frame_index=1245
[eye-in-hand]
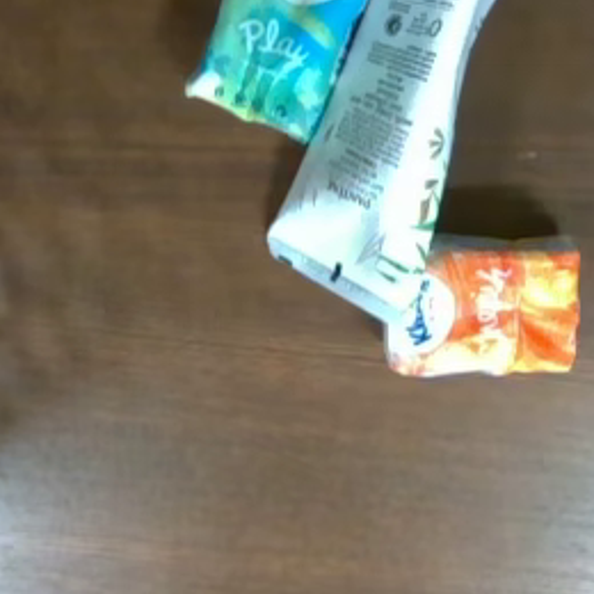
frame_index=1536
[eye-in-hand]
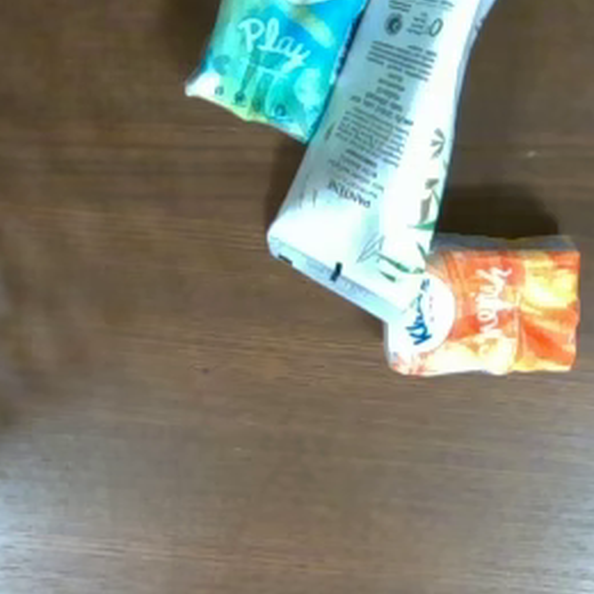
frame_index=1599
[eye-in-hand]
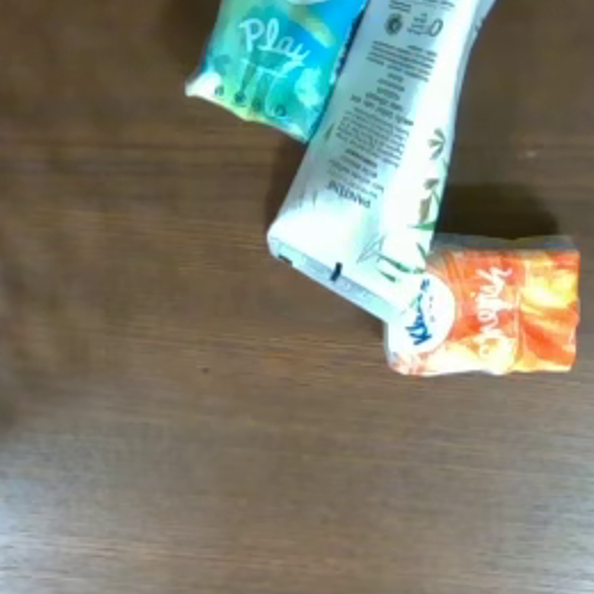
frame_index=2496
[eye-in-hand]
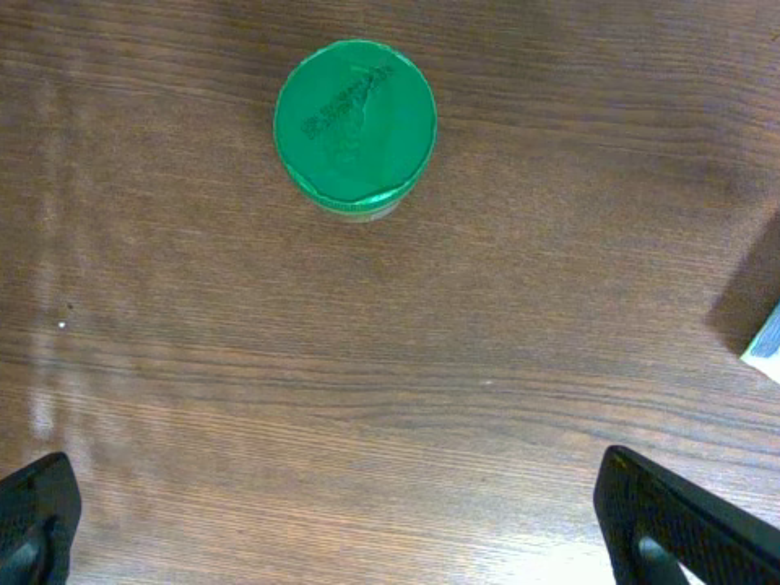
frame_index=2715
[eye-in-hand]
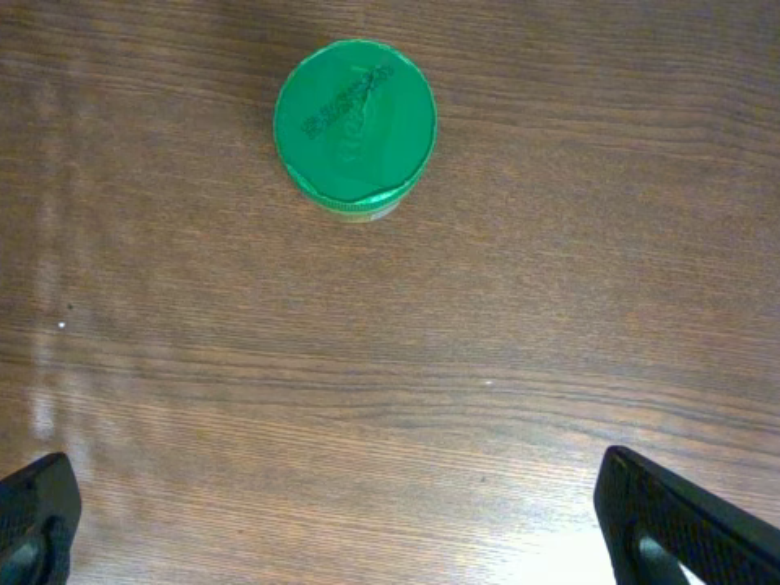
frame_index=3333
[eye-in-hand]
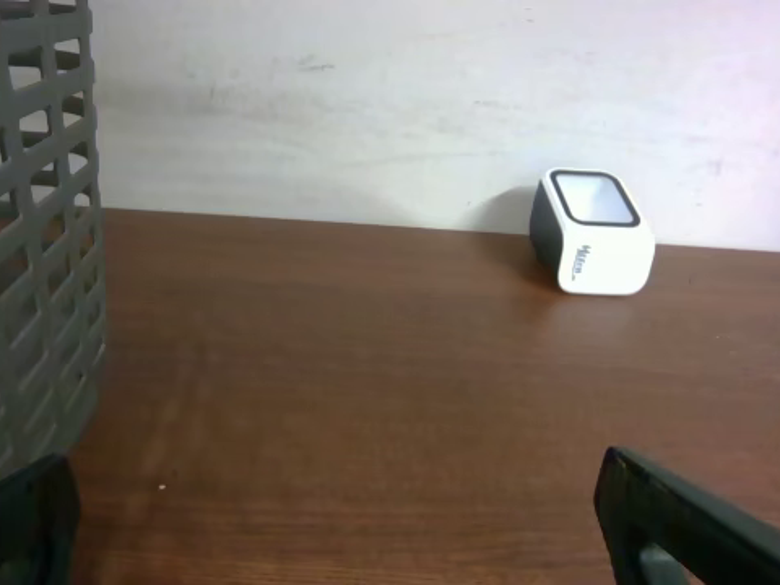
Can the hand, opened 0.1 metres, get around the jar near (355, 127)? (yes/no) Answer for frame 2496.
Yes
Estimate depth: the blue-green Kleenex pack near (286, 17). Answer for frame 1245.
Depth: 0.268 metres.
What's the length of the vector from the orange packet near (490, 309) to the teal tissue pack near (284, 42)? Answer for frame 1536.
approx 0.128 metres
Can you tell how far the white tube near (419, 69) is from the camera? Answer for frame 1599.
Roughly 0.255 metres from the viewpoint.
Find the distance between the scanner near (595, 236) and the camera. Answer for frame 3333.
About 0.488 metres from the camera.
